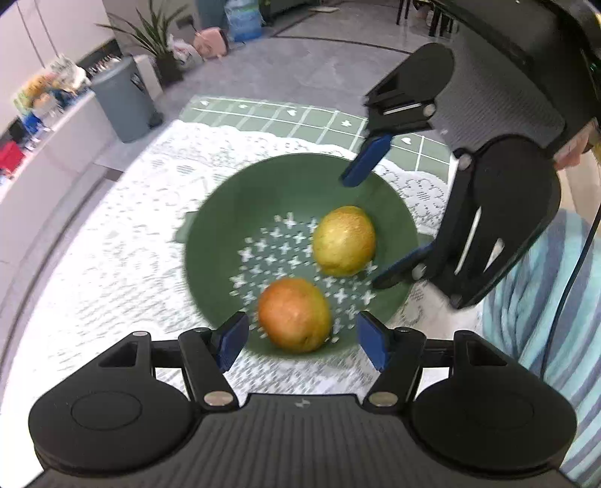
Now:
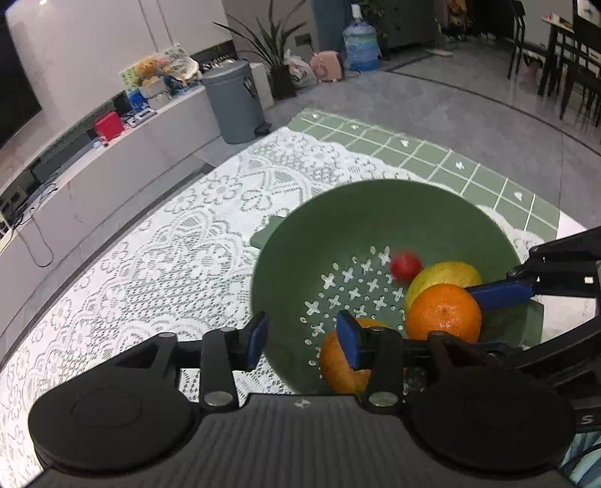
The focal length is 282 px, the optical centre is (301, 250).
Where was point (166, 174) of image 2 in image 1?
[72, 190]
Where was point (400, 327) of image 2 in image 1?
[317, 278]
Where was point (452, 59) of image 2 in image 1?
[337, 13]
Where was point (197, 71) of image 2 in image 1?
[85, 78]
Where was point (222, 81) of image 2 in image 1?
[110, 83]
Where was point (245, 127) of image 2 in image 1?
[139, 122]
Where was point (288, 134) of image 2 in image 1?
[182, 127]
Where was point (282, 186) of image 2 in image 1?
[186, 179]
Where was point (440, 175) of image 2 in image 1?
[329, 136]
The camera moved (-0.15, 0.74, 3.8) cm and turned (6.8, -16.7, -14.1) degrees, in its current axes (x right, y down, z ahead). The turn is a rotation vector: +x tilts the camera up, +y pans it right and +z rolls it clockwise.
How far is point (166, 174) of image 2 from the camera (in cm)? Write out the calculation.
Match in image 1: (72, 190)
Lens distortion: too large to triangulate
Depth by eye ≈ 134.0 cm
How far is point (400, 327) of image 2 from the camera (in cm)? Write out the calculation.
Match in image 1: (317, 278)
Lens distortion: too large to triangulate
Depth by eye ≈ 23.1 cm
